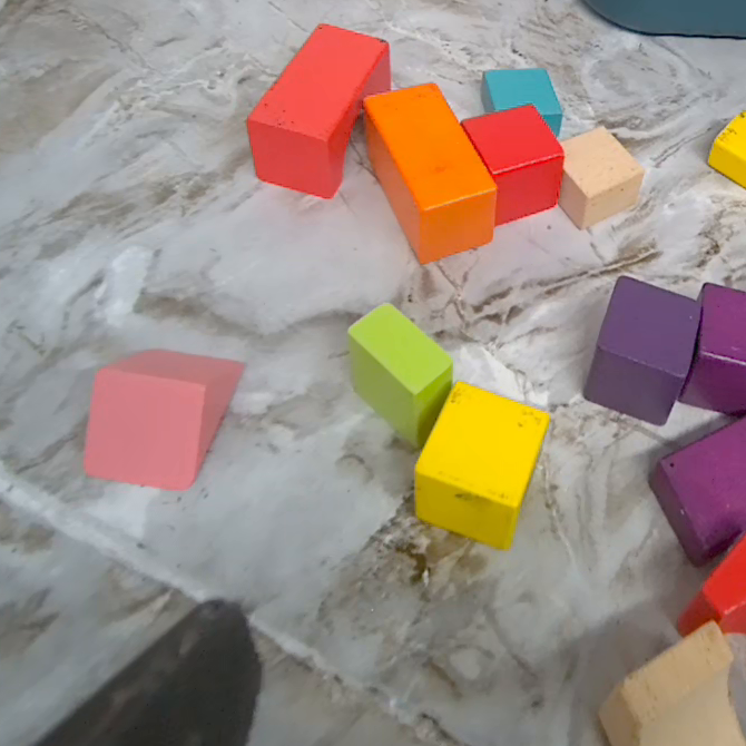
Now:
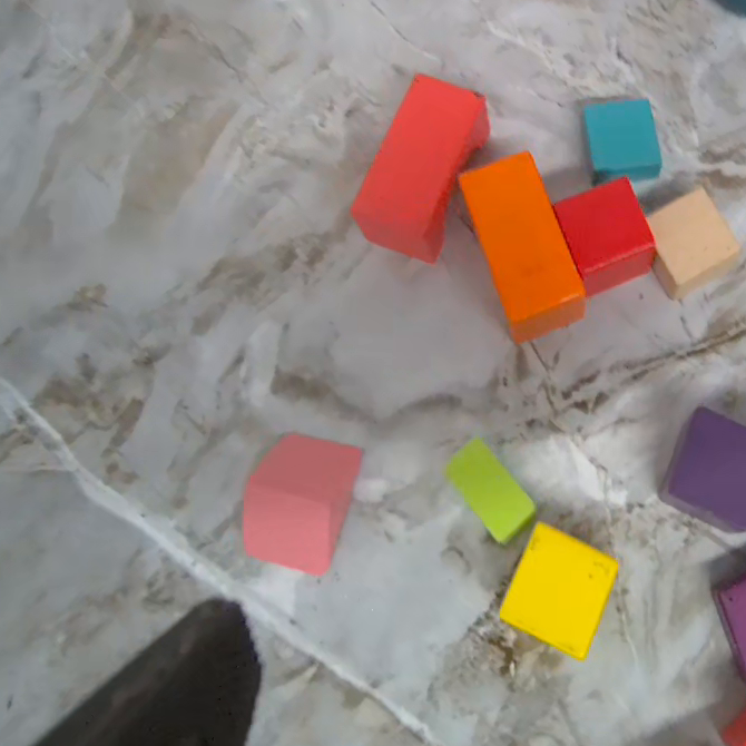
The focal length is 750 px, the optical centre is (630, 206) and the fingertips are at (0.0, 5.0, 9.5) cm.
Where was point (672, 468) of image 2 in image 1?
[595, 364]
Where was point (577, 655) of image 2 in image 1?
[503, 543]
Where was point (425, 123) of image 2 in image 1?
[328, 57]
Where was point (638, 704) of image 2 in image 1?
[578, 602]
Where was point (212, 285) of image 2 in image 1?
[69, 215]
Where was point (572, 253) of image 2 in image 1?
[483, 158]
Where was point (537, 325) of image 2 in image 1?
[445, 244]
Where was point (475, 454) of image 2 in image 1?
[384, 314]
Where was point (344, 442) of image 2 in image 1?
[221, 357]
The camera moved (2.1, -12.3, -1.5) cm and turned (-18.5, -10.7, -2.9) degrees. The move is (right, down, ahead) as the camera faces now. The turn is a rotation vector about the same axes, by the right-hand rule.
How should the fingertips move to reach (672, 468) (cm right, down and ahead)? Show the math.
In image 1: (595, 364)
Lens distortion: small
Corrected for the turn = (595, 364) rotated by (18.5, 10.7, 2.9) degrees = (735, 120)
Shift in y = 120 - 468 = -348 px
Pixels from centre = 120 - 206 = -86 px
Depth = (focal length × move down - pixels from centre × move ahead) / shift = (750 × (-12.3) - (-86) × (-1.5)) / (-348) = (-9225 - 129) / (-348) = -9354 / (-348) = 26.9 cm
Right of the camera ≈ 1.5 cm
Down from the camera ≈ 8.8 cm
Offset = (right, down, depth) - fingertips = (1.5, 8.8, 26.9) - (0.0, 5.0, 9.5) = (1.5, 3.8, 17.4) cm
If I closed now, would that point be between the fingertips? no
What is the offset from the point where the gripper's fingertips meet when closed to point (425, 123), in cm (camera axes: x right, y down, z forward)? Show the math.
In image 1: (328, 57)
Lens distortion: small
Corrected for the turn = (328, 57) rotated by (18.5, 10.7, 2.9) degrees = (469, -218)
Shift in y = -218 - 123 = -341 px
Pixels from centre = -218 - 206 = -424 px
Depth = (focal length × move down - pixels from centre × move ahead) / shift = (750 × (-12.3) - (-424) × (-1.5)) / (-341) = (-9225 - 636) / (-341) = -9861 / (-341) = 28.9 cm
Right of the camera ≈ -7.9 cm
Down from the camera ≈ -3.0 cm
Offset = (right, down, depth) - fingertips = (-7.9, -3.0, 28.9) - (0.0, 5.0, 9.5) = (-7.9, -8.0, 19.4) cm
If I closed now, would that point be between the fingertips? no
